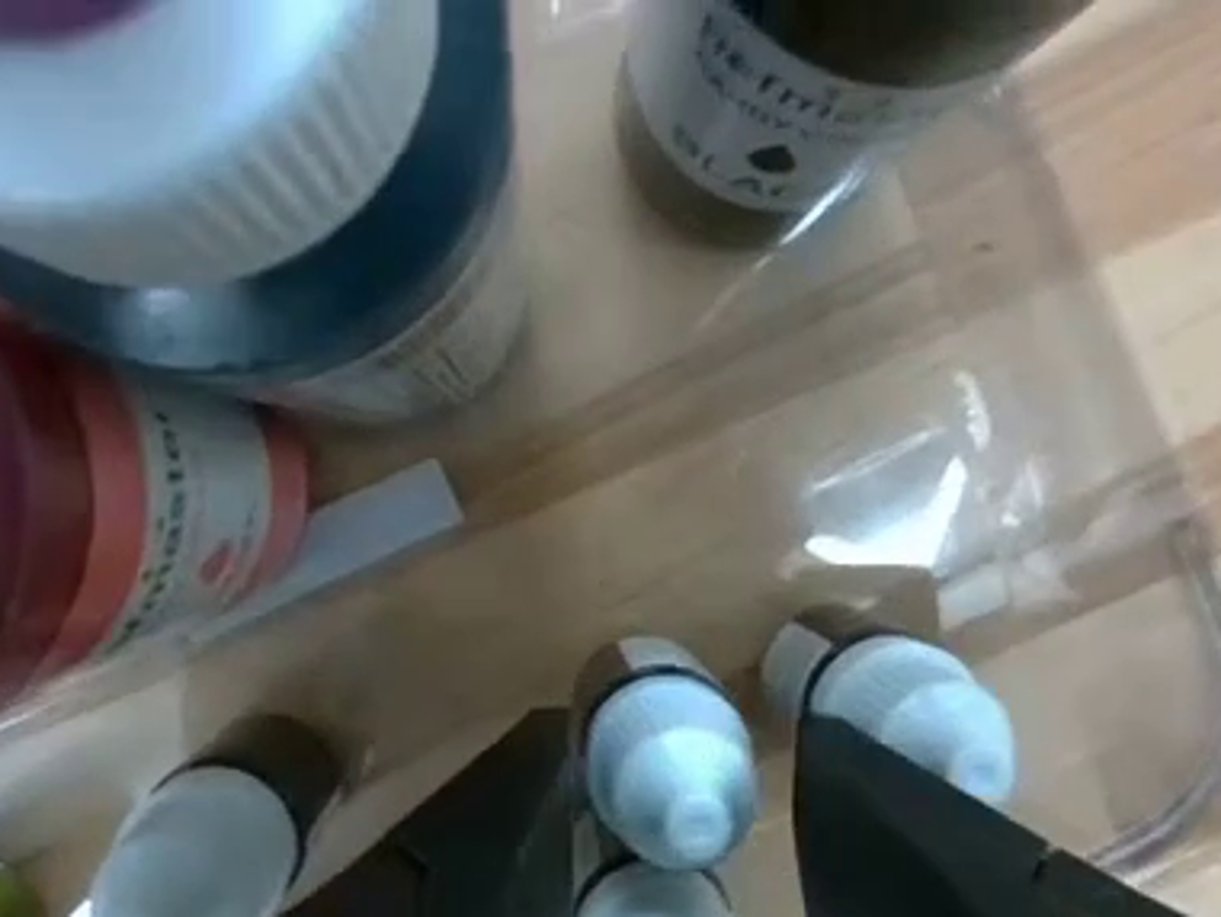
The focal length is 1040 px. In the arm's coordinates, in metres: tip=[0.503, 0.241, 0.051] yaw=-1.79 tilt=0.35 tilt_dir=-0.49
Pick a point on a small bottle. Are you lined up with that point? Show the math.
Small bottle: pixel (668, 751)
Spot straight below the gripper: (703, 767)
Offset right in the picture ≈ -0.005 m
Offset up in the picture ≈ 0.003 m
Picture right, in the arm's axes = (cos(yaw), sin(yaw)) = (cos(-1.79), sin(-1.79)) = (-0.217, -0.976)
Picture up, in the arm's axes = (-sin(yaw), cos(yaw)) = (0.976, -0.217)
Move = offset right × picture right + offset up × picture up = -0.005 × (-0.217, -0.976) + 0.003 × (0.976, -0.217) = (0.004, 0.004) m
Goal = tip + move = (0.503, 0.241) + (0.004, 0.004) = (0.507, 0.245) m
Length of the move = √(0.004² + 0.004²) = 0.006 m
Lined up (within 0.02 m)? 0.006 < 0.02, so yes
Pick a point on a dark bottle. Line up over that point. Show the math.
Dark bottle: pixel (780, 91)
Spot straight below the gripper: (703, 767)
Offset right in the picture ≈ 0.002 m
Offset up in the picture ≈ 0.060 m
Picture right, in the arm's axes = (cos(yaw), sin(yaw)) = (cos(-1.79), sin(-1.79)) = (-0.217, -0.976)
Picture up, in the arm's axes = (-sin(yaw), cos(yaw)) = (0.976, -0.217)
Move = offset right × picture right + offset up × picture up = 0.002 × (-0.217, -0.976) + 0.060 × (0.976, -0.217) = (0.058, -0.015) m
Goal = tip + move = (0.503, 0.241) + (0.058, -0.015) = (0.561, 0.226) m
Length of the move = √(0.058² + (-0.015)²) = 0.060 m
Lined up before the move (within 0.02 m)? 0.060 ≥ 0.02, so no
